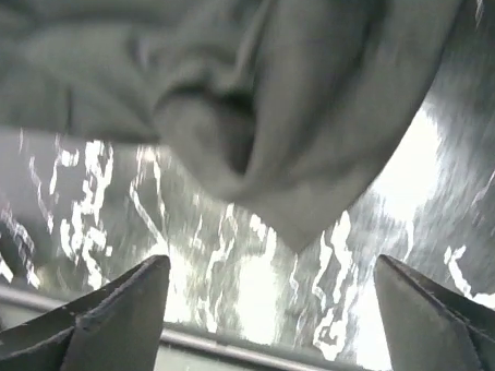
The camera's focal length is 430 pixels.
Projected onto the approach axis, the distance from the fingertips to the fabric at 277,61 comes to 134 mm.
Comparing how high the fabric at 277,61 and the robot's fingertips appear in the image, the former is higher.
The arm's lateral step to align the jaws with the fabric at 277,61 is 3 mm right.
